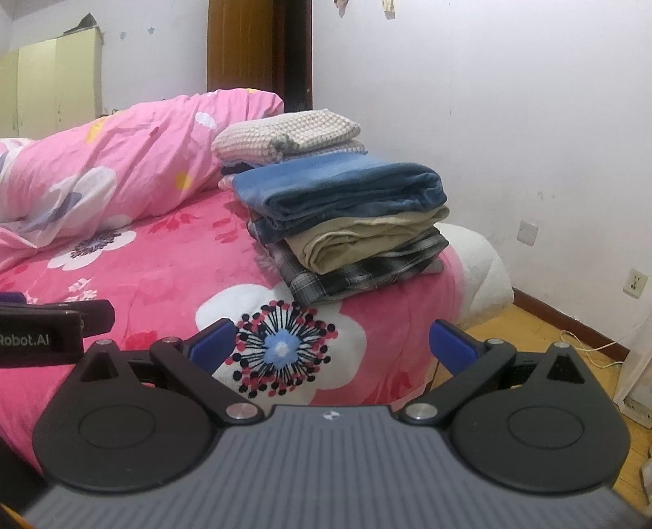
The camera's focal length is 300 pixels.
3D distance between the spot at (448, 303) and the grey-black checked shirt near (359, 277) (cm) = 19.3
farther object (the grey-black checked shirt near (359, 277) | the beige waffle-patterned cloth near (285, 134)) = beige waffle-patterned cloth
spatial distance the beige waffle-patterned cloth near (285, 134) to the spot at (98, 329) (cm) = 47.9
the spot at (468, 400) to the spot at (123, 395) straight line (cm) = 8.1
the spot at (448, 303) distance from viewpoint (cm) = 47.9
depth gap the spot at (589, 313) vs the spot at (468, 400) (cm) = 83.6
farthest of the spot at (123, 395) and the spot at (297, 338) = spot at (297, 338)
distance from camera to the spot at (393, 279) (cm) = 41.5
